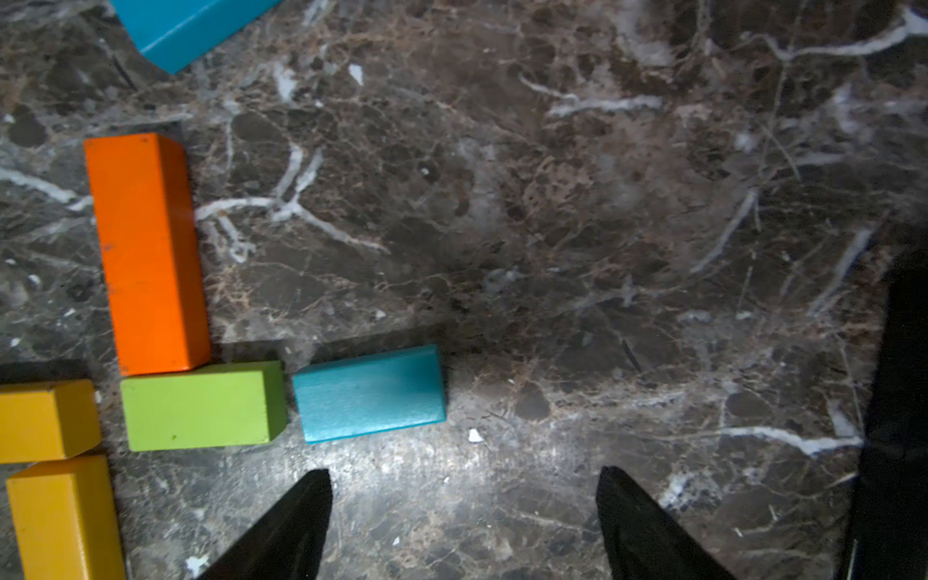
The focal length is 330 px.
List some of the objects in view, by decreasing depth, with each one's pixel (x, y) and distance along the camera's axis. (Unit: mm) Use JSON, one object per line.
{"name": "green block", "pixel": [242, 403], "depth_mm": 136}
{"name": "blue block", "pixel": [402, 388], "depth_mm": 136}
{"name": "orange block", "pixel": [139, 183], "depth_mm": 129}
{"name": "blue block", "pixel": [171, 34], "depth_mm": 125}

